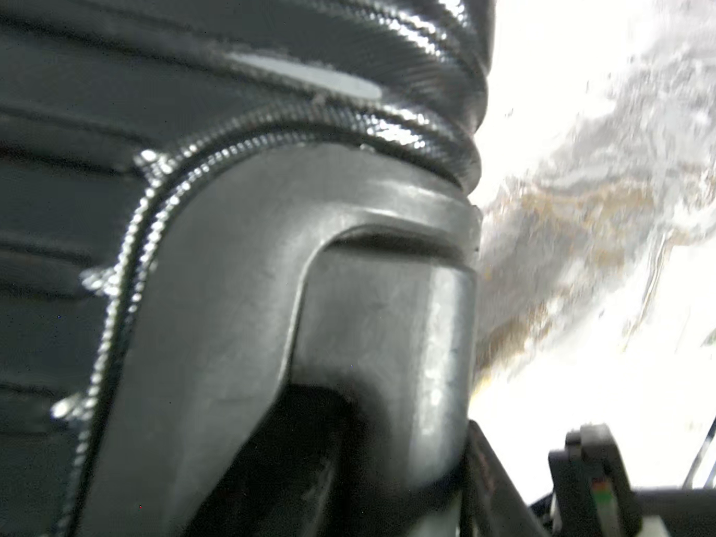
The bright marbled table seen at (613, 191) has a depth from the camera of 0.284 m.
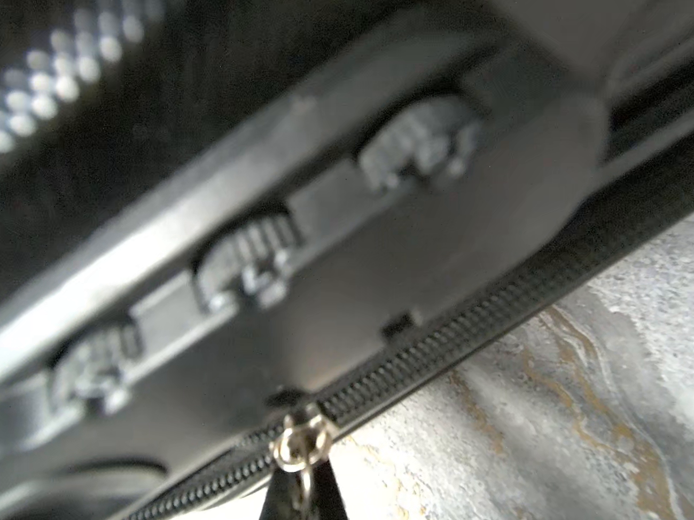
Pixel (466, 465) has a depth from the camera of 0.155 m.
